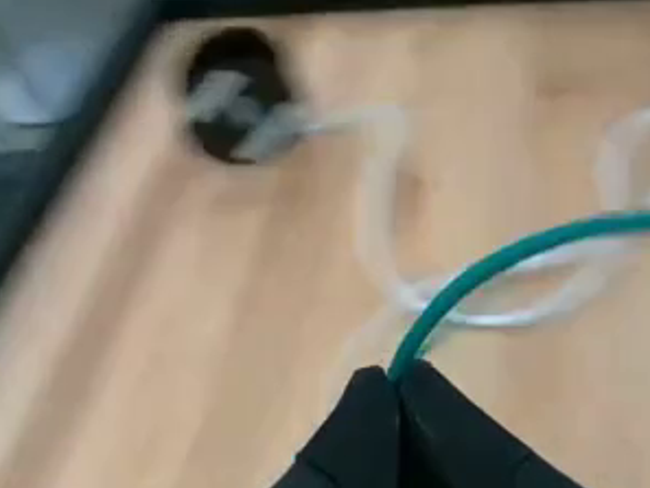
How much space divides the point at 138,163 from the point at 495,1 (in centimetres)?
24.2

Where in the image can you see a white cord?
[377,224]

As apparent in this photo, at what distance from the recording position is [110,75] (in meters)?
0.48

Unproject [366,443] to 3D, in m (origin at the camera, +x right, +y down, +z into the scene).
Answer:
(0.005, 0.022, 0.076)

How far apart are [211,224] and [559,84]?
0.21m

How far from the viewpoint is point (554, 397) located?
281 millimetres

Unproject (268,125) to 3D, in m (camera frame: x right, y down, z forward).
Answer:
(-0.031, -0.064, 0.393)

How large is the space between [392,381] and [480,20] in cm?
39.0

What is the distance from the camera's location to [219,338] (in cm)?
33.8

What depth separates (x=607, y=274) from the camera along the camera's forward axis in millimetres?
311

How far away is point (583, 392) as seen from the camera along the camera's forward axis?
0.915 feet

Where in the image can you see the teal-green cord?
(589, 228)

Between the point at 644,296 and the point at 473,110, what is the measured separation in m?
0.15

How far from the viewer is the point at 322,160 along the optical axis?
0.40m

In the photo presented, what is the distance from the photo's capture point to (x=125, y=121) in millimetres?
465

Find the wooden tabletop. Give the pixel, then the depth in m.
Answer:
[173, 381], 0.328 m

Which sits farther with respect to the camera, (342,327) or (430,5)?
(430,5)

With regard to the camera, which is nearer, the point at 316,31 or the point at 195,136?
the point at 195,136

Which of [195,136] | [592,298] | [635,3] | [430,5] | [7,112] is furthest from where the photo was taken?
[7,112]

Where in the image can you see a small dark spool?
(228, 93)

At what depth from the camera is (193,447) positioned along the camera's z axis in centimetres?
30.4
